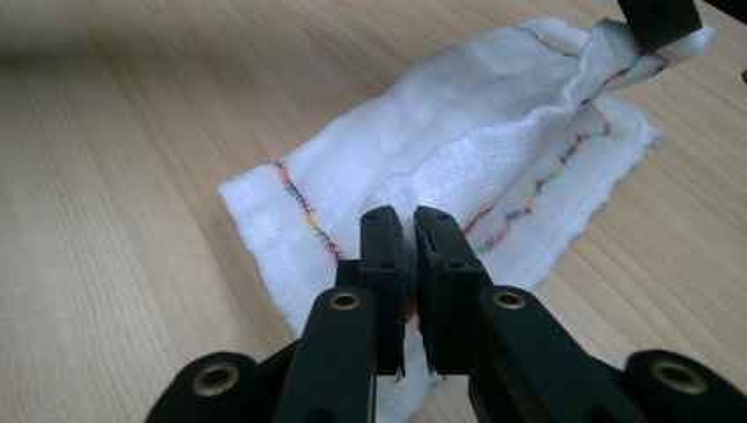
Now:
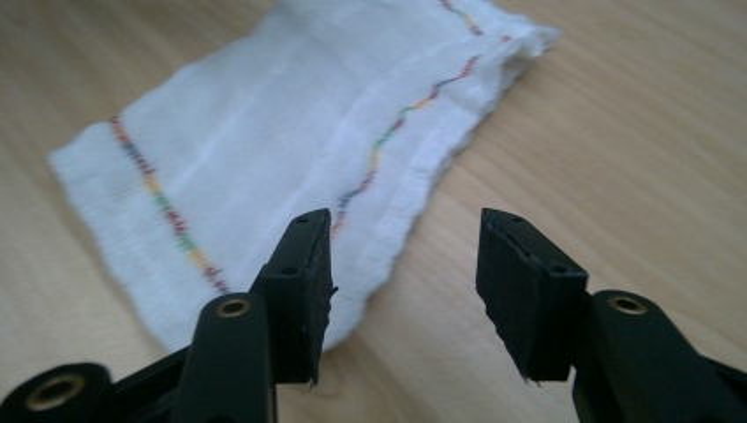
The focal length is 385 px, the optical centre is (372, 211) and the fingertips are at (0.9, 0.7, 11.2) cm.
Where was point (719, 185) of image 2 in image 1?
out of view
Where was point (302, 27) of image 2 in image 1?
[437, 94]
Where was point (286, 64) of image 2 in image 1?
[429, 119]
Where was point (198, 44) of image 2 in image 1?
[343, 103]
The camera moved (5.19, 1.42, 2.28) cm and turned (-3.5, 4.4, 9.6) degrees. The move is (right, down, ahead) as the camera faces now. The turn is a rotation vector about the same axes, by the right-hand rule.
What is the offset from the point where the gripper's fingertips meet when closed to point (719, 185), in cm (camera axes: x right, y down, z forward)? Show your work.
Same point in image 1: out of view, so can't triangulate
Depth ≈ 20.7 cm
Right of the camera ≈ 18.9 cm
Down from the camera ≈ -1.4 cm
Offset = (right, down, depth) − fingertips = (18.9, -1.4, 20.7) − (0.9, 0.7, 11.2) = (18.0, -2.1, 9.5) cm
Is that point where the fingertips would close? no
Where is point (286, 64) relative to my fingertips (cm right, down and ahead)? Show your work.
Same point in image 1: (429, 119)
Lens distortion: small
Without the rotation = (429, 119) rotated by (3.5, -4.4, -9.6) degrees = (382, 89)
Shift in x = 382 − 286 = 96 px
Pixels from centre = 382 − 372 = 10 px
Depth = (focal length × move right − pixels from centre × move ahead) ÷ shift = (385 × 5.19 − 10 × 2.28) ÷ 96 = (1998.15 − 22.8) ÷ 96 = 1975.35 ÷ 96 = 20.6 cm
Right of the camera = (x − centre x) × depth ÷ focal length = (286 − 372) × 20.6 ÷ 385 = -4.6 cm
Down from the camera = (y − centre y) × depth ÷ focal length = (64 − 211) × 20.6 ÷ 385 = -7.9 cm
Offset = (right, down, depth) − fingertips = (-4.6, -7.9, 20.6) − (0.9, 0.7, 11.2) = (-5.5, -8.6, 9.4) cm
Is that point where the fingertips would close? no
